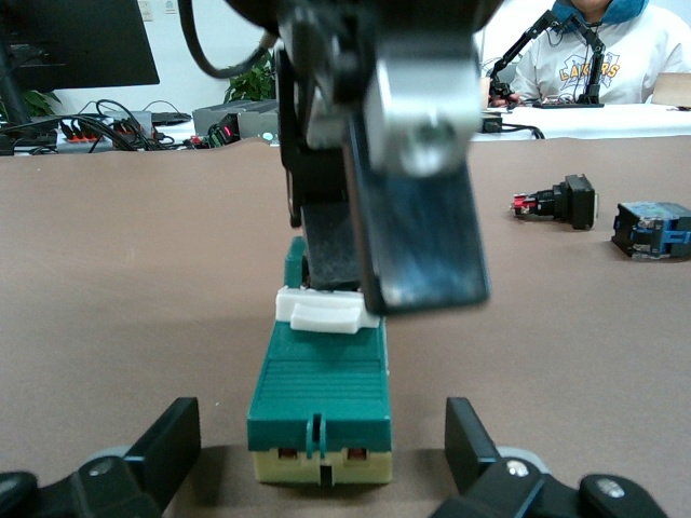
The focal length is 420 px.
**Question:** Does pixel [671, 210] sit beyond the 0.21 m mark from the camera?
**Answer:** yep

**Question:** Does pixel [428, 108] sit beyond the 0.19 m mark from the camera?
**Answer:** nope

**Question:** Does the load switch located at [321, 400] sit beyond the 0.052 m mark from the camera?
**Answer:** yep

